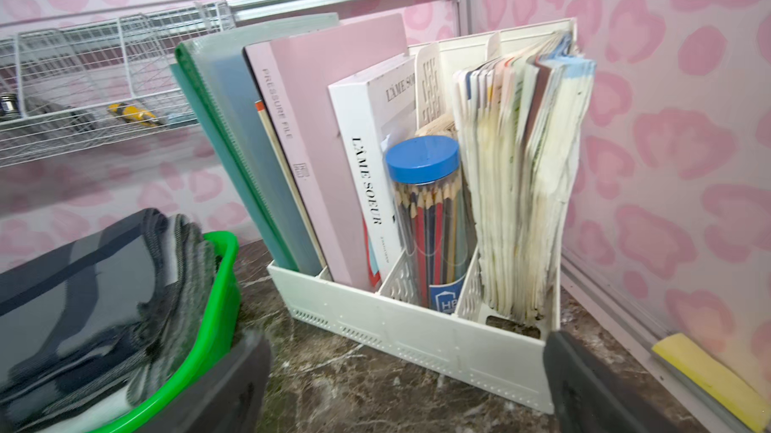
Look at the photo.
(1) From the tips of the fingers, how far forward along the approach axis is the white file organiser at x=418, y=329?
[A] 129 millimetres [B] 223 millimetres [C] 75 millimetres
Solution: A
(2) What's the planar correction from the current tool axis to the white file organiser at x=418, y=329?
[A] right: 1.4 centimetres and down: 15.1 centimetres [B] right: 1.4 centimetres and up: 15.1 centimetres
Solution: A
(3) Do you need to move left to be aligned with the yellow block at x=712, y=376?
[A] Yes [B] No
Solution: B
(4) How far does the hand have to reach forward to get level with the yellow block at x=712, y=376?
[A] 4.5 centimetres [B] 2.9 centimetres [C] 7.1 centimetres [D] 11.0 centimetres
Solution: D
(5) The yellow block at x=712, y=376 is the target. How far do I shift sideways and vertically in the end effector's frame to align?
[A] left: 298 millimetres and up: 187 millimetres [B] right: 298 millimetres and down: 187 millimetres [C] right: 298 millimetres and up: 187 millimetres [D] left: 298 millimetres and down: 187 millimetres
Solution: B
